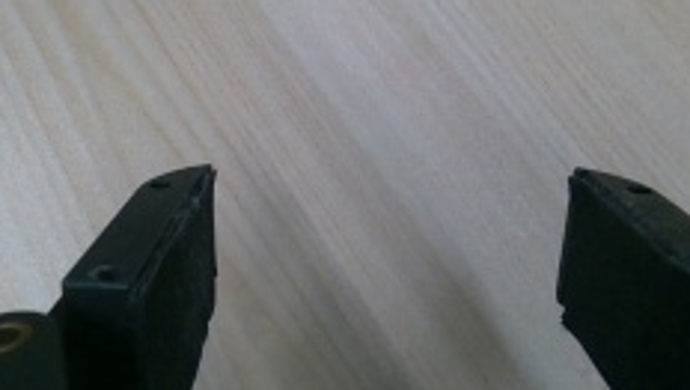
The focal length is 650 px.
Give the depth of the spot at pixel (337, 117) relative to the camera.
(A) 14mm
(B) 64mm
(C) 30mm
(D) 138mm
D
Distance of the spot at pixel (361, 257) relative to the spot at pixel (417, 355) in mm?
21mm
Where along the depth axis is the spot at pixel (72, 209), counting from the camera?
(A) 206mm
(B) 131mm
B
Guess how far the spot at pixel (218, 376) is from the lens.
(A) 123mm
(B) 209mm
A
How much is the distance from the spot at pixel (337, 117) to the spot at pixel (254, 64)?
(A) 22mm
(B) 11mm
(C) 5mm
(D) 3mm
A
